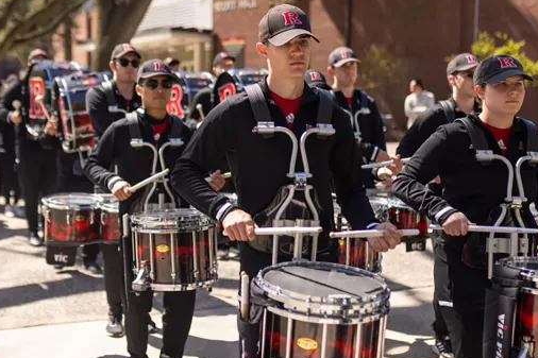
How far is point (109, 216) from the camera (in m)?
5.43
